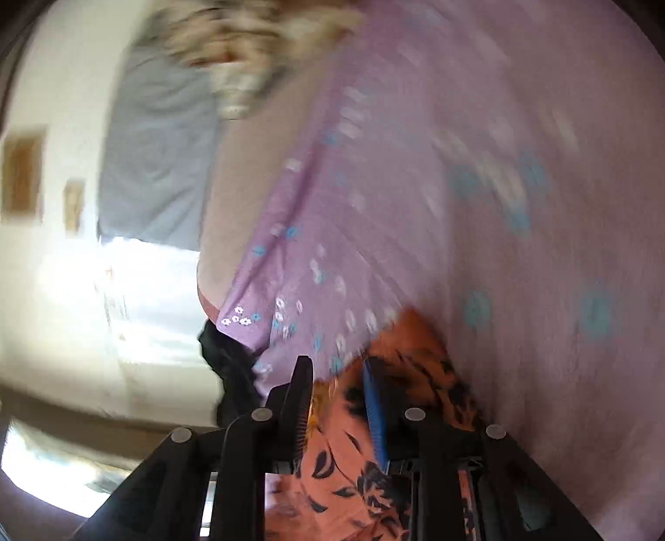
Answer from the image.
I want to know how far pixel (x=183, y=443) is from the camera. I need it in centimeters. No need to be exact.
6 cm

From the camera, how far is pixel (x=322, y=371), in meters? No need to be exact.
0.32 m

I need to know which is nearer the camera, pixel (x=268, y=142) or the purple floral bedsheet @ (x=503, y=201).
the purple floral bedsheet @ (x=503, y=201)

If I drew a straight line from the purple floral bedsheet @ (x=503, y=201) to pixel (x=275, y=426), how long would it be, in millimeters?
164 mm

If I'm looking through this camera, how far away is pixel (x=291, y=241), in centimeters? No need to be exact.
49 cm

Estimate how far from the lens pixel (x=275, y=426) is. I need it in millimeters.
74 mm

